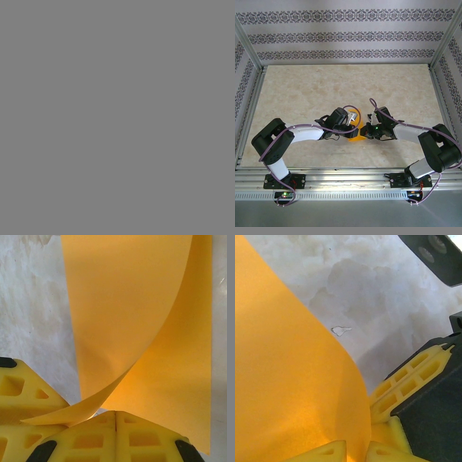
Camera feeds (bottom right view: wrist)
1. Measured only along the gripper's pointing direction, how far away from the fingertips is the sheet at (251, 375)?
3.4 centimeters
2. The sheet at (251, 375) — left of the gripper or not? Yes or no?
yes
